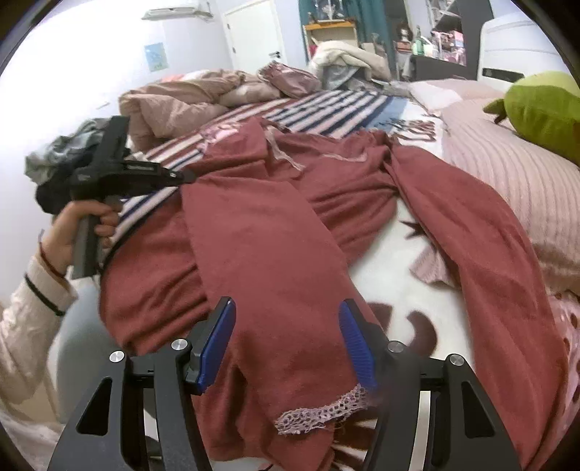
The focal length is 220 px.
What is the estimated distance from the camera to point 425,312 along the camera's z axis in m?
0.131

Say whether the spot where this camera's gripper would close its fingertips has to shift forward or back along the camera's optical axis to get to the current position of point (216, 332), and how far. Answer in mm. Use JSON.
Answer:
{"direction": "back", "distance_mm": 42}

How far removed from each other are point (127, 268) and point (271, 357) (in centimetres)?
20.5

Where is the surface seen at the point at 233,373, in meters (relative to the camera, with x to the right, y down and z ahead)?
(-0.034, 0.082, 0.126)

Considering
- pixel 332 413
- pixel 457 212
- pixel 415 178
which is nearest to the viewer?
pixel 332 413

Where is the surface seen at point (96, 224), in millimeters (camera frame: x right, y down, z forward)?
(-229, -27, 198)

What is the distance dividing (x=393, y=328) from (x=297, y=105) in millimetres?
916

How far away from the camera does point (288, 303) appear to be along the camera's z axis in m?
0.144

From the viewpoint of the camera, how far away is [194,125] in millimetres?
745

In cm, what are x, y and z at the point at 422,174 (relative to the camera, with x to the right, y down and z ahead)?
(15.1, -8.0, 20.4)

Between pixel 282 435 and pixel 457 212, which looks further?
pixel 457 212

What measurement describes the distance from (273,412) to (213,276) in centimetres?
11.1

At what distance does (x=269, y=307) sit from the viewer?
0.143 m

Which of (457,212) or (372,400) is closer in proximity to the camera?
(372,400)

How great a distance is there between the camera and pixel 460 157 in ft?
0.709

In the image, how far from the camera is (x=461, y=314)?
117 mm

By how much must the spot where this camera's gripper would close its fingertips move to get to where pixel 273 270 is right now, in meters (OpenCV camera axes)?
(-0.010, -0.019, 0.034)

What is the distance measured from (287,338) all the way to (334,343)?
2.8 cm

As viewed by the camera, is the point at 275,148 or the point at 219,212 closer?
the point at 219,212

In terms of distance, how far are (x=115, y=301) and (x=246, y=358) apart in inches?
6.88

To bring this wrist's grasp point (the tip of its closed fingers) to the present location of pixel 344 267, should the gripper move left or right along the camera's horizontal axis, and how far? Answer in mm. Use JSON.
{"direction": "right", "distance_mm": 42}

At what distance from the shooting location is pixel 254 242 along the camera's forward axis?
0.612ft

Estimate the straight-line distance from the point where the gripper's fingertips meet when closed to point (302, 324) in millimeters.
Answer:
15

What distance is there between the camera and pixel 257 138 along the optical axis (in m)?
0.330

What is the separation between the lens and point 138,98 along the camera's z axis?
53.2cm

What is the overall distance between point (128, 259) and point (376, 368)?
27.5 centimetres

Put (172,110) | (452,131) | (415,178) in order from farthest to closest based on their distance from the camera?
1. (172,110)
2. (452,131)
3. (415,178)
